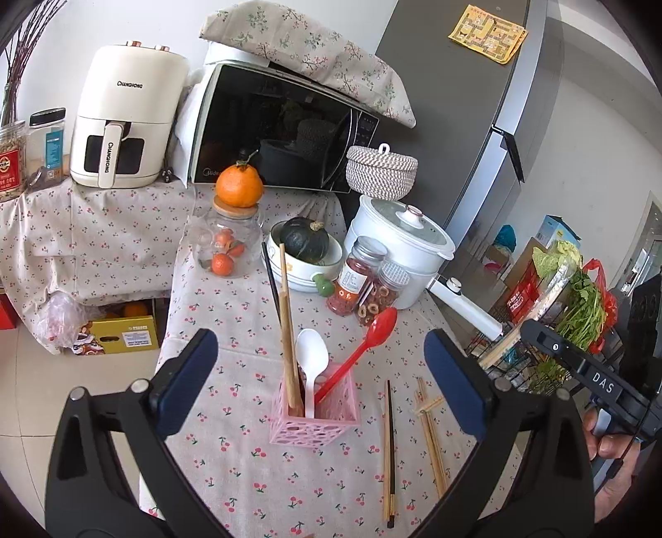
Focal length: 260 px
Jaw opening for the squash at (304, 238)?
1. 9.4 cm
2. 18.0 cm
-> 1
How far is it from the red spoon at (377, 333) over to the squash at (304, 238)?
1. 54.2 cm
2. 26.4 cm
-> 2
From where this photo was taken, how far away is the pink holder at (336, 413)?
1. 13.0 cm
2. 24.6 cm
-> 2
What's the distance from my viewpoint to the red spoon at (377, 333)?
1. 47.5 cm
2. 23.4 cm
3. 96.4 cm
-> 2
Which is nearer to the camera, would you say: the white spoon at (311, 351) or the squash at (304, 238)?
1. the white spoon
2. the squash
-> 1
